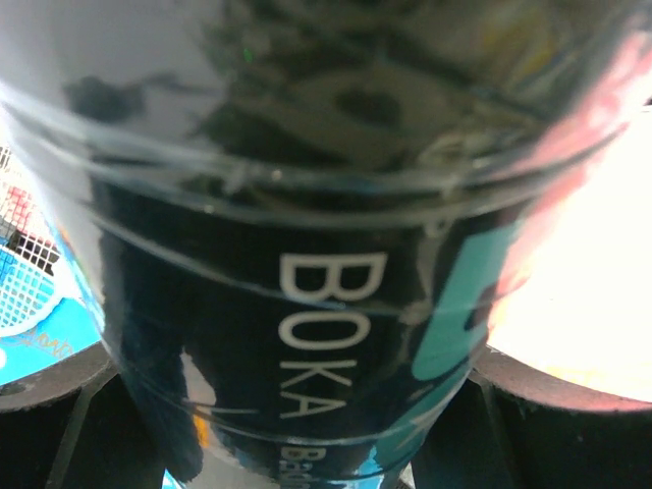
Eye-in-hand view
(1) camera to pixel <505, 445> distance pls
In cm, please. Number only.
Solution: 7
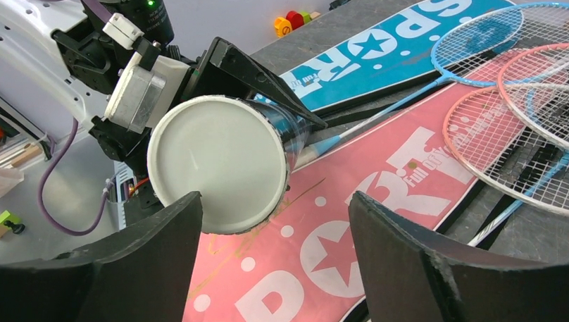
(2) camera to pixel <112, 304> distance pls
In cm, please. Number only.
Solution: 7
